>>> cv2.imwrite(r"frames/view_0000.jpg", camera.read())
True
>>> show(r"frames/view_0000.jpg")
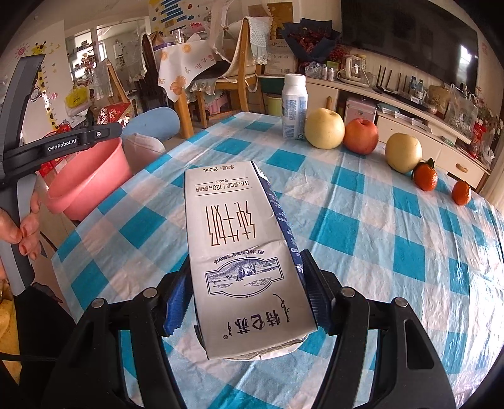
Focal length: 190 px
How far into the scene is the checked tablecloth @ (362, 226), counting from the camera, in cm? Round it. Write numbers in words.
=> Twenty-one centimetres
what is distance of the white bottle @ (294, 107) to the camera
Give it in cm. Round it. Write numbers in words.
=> Thirty-three centimetres
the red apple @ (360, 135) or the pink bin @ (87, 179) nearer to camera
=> The pink bin
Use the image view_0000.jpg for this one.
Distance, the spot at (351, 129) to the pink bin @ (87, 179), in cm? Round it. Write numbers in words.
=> Forty-eight centimetres
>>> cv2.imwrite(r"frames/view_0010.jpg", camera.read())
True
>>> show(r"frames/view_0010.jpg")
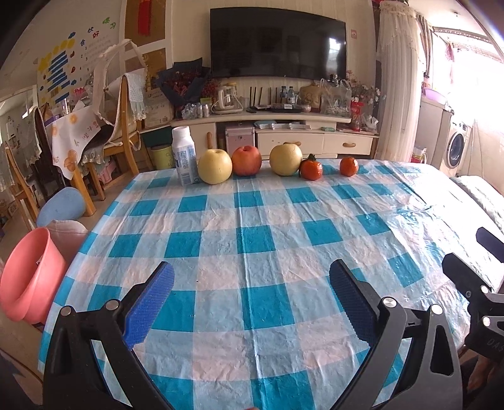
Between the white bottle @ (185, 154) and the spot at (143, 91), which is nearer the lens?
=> The white bottle @ (185, 154)
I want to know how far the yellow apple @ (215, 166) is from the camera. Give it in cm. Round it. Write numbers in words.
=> Forty-one centimetres
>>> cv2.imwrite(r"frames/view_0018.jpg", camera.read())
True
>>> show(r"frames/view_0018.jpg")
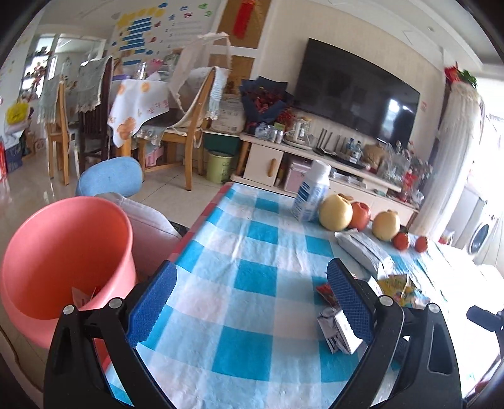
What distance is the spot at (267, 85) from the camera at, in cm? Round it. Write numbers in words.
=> One hundred thirty-six centimetres
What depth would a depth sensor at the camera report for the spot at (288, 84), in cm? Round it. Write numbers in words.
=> One hundred thirty-nine centimetres
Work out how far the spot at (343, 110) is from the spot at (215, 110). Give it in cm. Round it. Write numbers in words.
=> One hundred eight centimetres
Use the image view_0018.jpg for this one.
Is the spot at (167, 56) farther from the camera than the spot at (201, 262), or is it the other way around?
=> The spot at (167, 56)
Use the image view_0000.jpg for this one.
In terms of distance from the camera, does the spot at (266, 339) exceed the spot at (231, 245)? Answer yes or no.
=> No
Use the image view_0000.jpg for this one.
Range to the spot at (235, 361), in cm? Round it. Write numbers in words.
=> Twelve centimetres
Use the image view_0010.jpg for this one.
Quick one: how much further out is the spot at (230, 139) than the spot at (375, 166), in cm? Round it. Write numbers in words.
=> Eighty-four centimetres
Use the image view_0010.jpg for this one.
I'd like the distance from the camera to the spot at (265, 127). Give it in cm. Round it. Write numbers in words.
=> One hundred forty-three centimetres
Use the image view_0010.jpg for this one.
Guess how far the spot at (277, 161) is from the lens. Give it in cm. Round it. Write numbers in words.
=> Forty-four centimetres
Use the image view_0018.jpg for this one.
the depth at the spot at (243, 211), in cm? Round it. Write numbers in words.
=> Forty centimetres
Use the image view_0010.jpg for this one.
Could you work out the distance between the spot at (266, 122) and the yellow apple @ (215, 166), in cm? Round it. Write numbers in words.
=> One hundred nineteen centimetres
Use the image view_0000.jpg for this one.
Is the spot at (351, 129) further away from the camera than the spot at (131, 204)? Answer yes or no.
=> Yes
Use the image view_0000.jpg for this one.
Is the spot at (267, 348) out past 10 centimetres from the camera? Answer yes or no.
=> No
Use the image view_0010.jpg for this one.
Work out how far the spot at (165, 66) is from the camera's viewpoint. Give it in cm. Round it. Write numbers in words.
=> One hundred twenty-one centimetres
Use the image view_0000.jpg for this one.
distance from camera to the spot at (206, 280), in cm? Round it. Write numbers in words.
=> Nine centimetres
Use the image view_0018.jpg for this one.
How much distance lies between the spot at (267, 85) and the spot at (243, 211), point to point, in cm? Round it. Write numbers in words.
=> One hundred forty-one centimetres
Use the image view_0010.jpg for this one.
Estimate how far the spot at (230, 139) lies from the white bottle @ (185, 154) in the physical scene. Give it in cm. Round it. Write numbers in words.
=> One hundred four centimetres
